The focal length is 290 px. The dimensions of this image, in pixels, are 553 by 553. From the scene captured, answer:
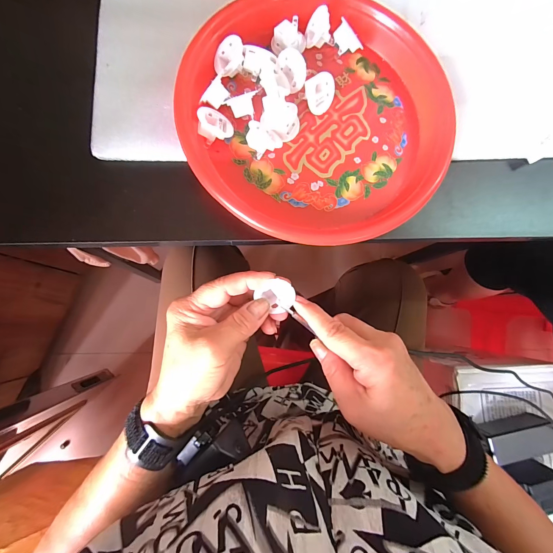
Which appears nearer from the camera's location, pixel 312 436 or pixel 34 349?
pixel 312 436

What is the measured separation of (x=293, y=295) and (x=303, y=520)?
0.145m

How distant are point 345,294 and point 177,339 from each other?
1.084 feet

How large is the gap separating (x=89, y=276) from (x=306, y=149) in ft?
2.895

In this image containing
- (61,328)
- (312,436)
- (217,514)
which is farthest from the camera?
(61,328)

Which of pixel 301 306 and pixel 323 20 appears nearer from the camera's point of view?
pixel 301 306

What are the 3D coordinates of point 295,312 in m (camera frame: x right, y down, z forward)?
(0.016, 0.030, 0.242)

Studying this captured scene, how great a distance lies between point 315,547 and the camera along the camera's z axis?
17.3cm

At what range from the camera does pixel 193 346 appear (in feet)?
0.689

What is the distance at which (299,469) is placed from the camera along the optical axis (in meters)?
0.211

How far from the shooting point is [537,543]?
0.229 metres

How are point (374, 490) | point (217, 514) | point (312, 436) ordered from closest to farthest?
point (217, 514), point (374, 490), point (312, 436)

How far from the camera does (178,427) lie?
0.231 meters

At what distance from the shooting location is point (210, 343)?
0.679 feet

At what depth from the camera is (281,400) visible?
0.351 m

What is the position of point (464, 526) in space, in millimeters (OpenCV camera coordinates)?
(132, 176, 216)

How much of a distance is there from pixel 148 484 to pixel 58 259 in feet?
2.458

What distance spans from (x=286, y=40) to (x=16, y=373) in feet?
3.126

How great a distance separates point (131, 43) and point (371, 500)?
1.384ft

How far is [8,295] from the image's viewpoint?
651 mm

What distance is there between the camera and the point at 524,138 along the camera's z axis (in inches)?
11.61

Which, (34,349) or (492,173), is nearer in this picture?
(492,173)

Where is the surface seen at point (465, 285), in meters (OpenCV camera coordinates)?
(0.557, 0.026, 0.873)
